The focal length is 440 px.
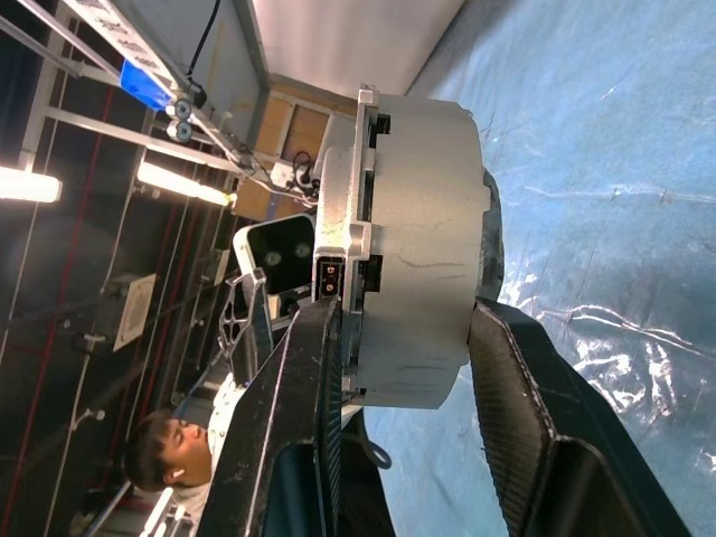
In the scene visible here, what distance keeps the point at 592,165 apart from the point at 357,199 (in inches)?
7.94

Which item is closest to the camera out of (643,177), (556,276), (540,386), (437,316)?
(540,386)

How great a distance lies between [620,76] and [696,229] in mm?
117

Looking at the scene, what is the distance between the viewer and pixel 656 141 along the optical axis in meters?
0.20

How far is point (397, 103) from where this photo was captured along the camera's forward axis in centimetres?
11.4

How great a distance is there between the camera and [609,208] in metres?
0.22

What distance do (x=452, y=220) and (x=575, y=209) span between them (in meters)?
0.19

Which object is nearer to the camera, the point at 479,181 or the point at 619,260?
the point at 479,181

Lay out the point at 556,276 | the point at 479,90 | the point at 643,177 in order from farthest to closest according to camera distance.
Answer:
the point at 479,90, the point at 556,276, the point at 643,177

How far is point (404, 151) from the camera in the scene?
0.10 metres

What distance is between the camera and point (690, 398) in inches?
6.01

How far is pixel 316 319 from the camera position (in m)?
0.09

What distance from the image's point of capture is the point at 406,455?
15.18 inches

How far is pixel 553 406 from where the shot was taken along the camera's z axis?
63mm

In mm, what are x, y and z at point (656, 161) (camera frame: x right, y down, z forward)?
(137, -50, 200)

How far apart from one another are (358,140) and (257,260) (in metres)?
0.14

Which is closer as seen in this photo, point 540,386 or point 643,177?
point 540,386

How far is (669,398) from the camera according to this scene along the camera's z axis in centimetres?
16.0

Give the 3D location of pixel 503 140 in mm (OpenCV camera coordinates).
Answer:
(129, -112, 380)

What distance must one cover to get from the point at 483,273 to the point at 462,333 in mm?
15

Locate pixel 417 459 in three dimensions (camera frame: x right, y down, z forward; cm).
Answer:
(5.2, 15.3, 36.0)

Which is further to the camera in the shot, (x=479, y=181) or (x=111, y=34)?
(x=111, y=34)

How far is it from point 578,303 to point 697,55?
122 millimetres
